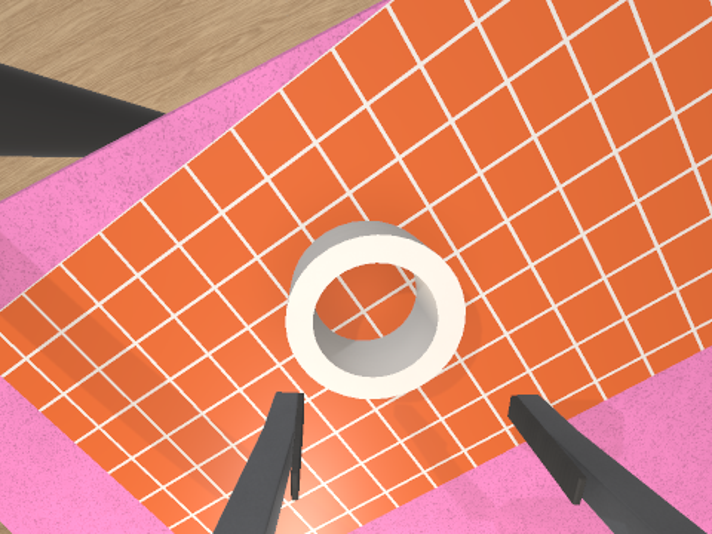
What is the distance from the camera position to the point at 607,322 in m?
0.296

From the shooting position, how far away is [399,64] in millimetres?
225

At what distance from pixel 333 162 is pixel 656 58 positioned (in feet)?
0.676

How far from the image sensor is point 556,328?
0.961 feet

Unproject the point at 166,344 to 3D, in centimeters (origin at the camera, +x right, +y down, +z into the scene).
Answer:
(-14.6, 6.0, 26.0)

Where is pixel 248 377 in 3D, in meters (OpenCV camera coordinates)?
(-0.087, 0.087, 0.276)

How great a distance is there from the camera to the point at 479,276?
0.895ft

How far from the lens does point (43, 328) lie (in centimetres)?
24.5

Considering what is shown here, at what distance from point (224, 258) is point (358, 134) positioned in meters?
0.124

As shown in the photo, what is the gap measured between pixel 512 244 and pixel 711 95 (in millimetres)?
145

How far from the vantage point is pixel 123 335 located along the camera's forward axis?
0.254 m

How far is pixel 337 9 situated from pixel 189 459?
1.069 meters

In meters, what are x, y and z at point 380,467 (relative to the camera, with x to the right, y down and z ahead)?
(0.018, 0.173, 0.315)

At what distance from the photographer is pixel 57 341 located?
0.816ft

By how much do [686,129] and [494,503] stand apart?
0.324 meters

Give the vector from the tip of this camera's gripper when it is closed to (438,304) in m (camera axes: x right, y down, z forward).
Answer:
(0.027, -0.037, 0.063)

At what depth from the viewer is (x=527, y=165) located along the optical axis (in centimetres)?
25.3

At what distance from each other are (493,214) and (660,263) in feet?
0.426

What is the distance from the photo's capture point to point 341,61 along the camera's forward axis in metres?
0.220
